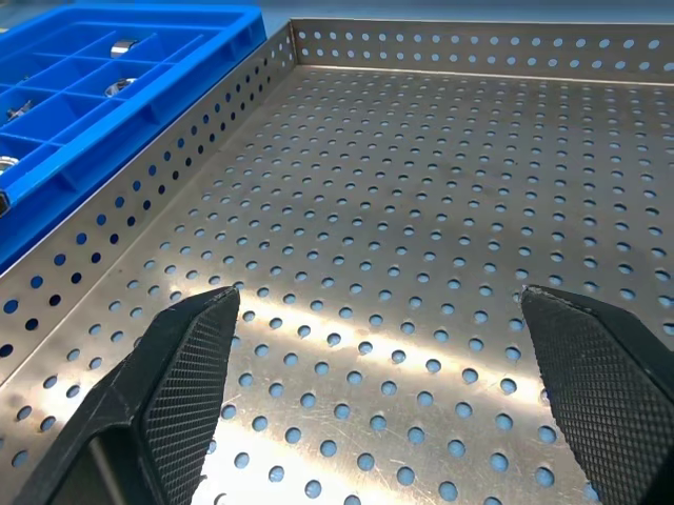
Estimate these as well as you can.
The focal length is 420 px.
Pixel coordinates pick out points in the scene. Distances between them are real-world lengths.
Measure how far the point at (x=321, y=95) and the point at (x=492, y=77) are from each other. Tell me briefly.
Approximately 0.155 metres.
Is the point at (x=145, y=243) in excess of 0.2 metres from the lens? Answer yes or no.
Yes.
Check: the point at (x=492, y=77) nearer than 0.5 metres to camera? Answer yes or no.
Yes.
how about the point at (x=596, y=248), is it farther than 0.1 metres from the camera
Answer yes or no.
Yes.
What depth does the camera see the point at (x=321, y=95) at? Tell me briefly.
0.388 metres.
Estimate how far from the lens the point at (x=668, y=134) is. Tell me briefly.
Maybe 0.294 metres.
